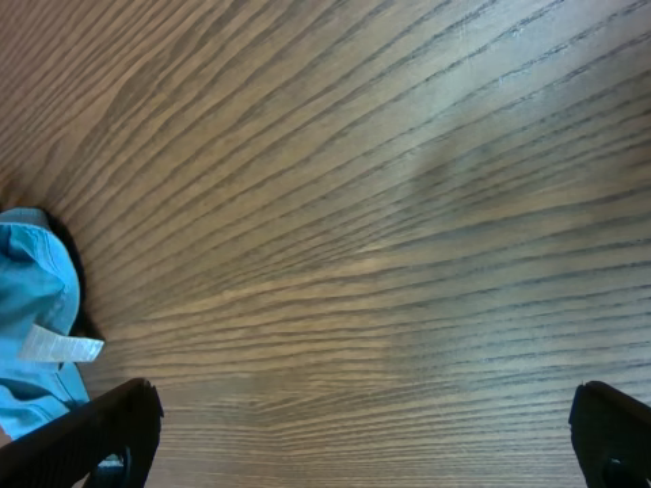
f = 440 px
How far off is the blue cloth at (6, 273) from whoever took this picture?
0.305 m

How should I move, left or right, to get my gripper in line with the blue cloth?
left

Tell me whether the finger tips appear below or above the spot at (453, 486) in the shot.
above

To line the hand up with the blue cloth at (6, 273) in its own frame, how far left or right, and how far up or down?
left by 0.253 m, down by 0.075 m

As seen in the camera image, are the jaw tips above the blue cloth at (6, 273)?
no

